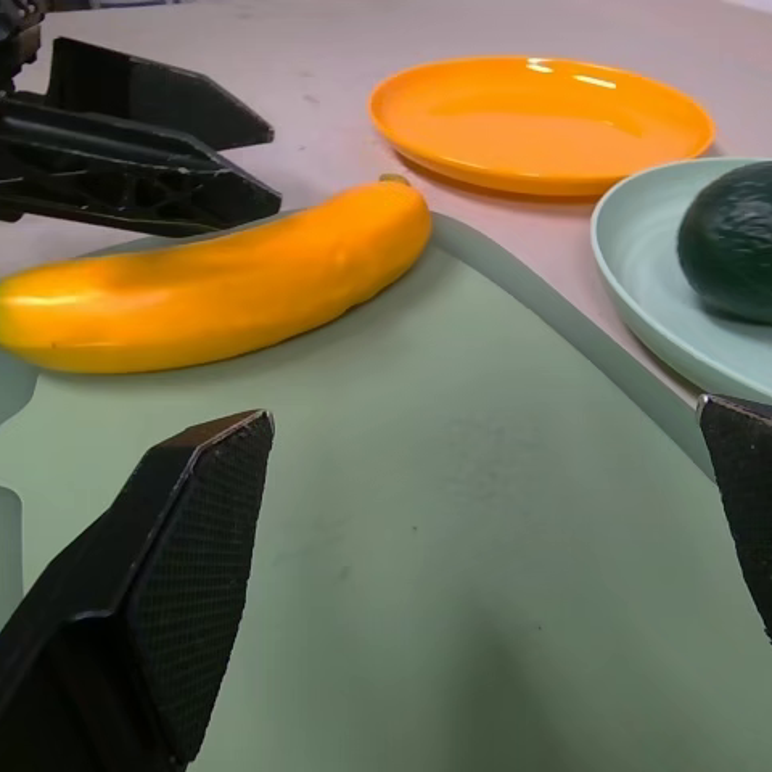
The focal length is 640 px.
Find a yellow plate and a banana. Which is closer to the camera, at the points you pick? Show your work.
Yellow plate: at (520, 124), depth ~ 38.4 cm
Banana: at (227, 296), depth ~ 19.5 cm
Compare the depths: 19.5 < 38.4
Answer: banana
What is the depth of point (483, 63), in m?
0.439
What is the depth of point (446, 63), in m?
0.430
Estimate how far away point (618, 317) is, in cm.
23.7
